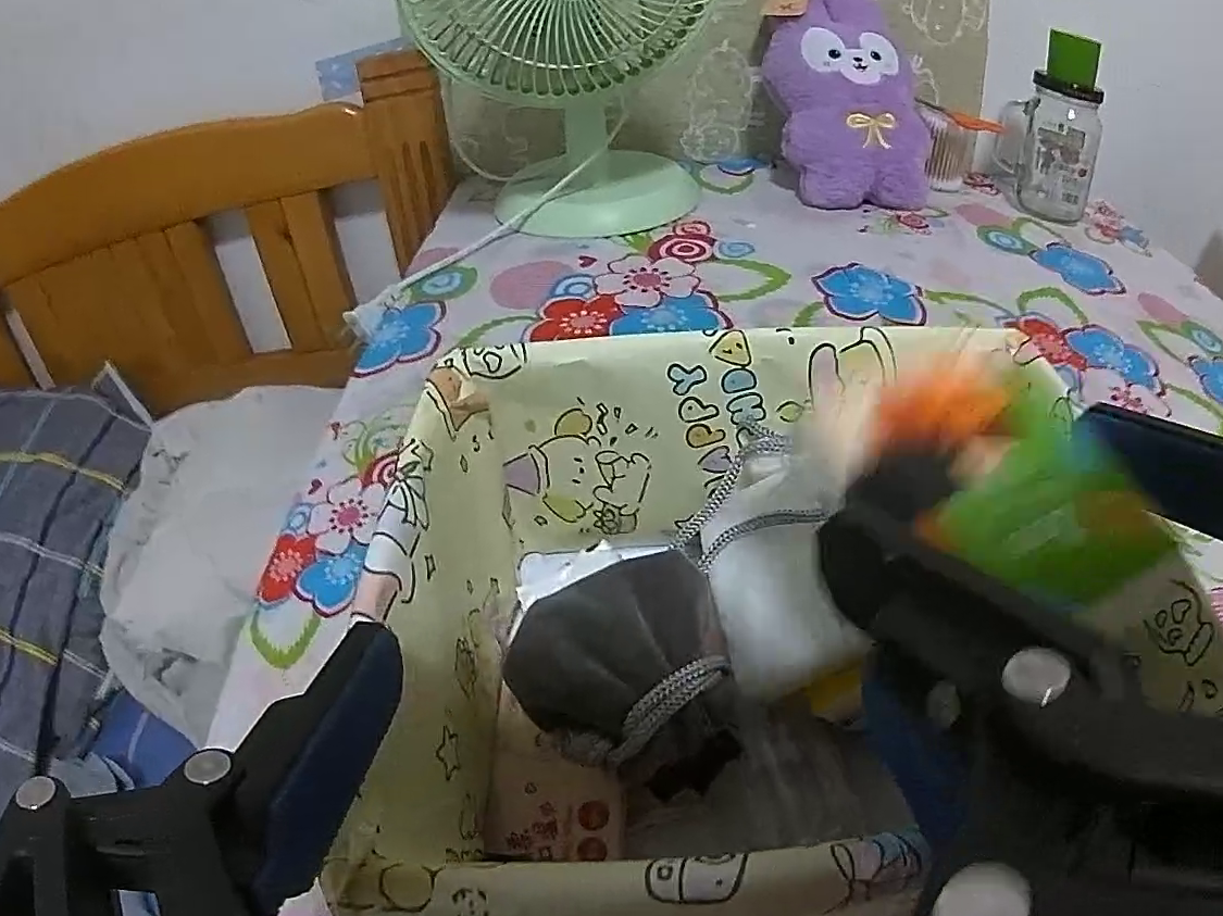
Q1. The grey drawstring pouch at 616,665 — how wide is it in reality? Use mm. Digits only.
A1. 52

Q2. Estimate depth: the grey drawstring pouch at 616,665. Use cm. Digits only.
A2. 15.3

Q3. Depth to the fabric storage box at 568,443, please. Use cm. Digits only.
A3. 21.1

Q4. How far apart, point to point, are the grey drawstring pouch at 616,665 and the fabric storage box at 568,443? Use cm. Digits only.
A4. 8.1

